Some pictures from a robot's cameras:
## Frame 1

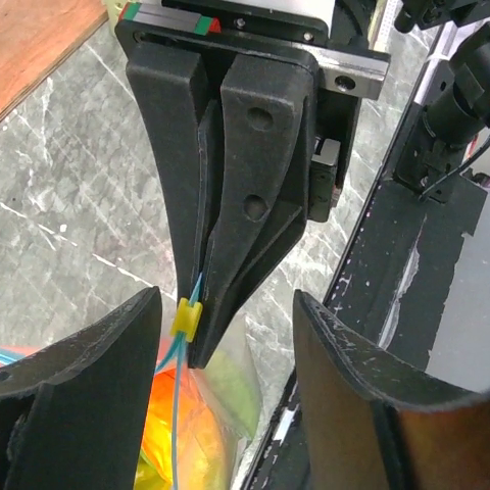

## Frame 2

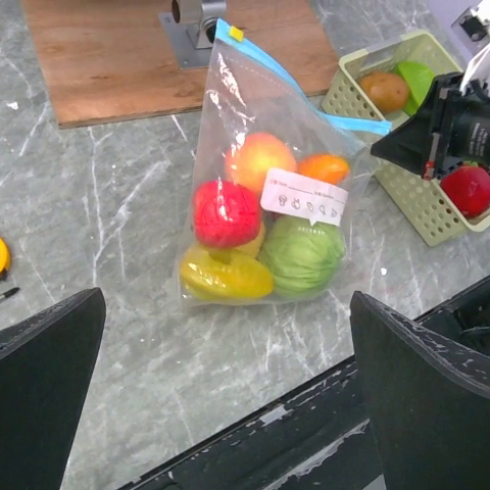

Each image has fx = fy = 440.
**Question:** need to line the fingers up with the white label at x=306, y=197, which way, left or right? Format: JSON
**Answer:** {"answer": "right"}

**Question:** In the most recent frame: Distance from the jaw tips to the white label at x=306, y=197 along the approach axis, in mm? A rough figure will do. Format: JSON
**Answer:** {"answer_mm": 225}

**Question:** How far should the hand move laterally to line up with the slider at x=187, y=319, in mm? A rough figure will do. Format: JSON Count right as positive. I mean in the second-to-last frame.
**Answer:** {"right_mm": -15}

